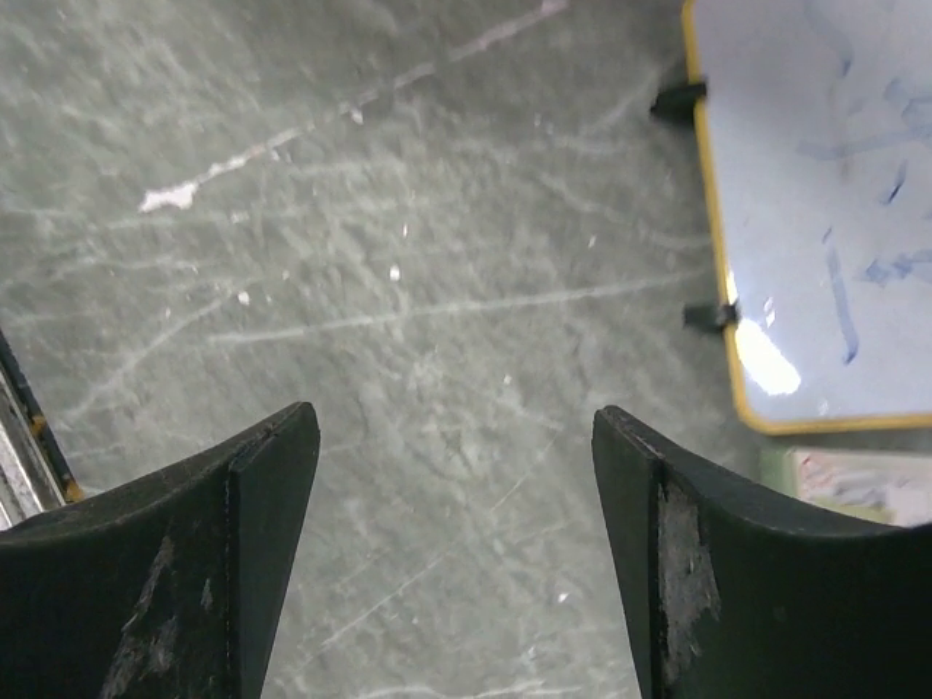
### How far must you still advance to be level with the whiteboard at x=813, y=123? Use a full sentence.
Projected onto the approach axis, the distance from the fingertips to the whiteboard comes to 23.6 cm.

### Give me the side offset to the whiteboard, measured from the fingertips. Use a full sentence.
Relative to the jaws, the side-to-side position of the whiteboard is 20.3 cm right.

